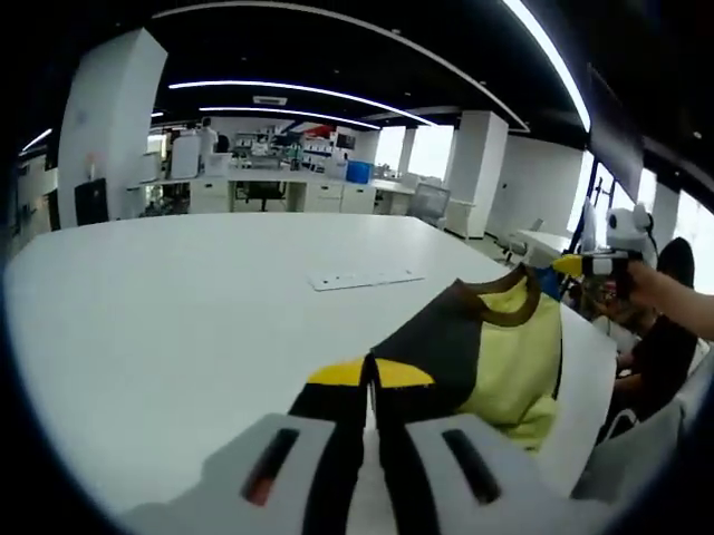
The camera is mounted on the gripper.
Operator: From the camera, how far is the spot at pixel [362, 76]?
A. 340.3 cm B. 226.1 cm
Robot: A
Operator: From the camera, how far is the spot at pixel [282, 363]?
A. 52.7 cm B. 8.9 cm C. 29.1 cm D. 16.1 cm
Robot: C
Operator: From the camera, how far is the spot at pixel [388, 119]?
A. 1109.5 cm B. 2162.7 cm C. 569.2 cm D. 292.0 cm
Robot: C
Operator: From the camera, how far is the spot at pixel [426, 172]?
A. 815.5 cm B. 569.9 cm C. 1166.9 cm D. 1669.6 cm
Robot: B
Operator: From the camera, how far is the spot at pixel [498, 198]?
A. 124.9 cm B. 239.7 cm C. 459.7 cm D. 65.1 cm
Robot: C
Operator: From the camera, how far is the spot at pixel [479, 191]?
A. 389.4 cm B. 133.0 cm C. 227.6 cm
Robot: A
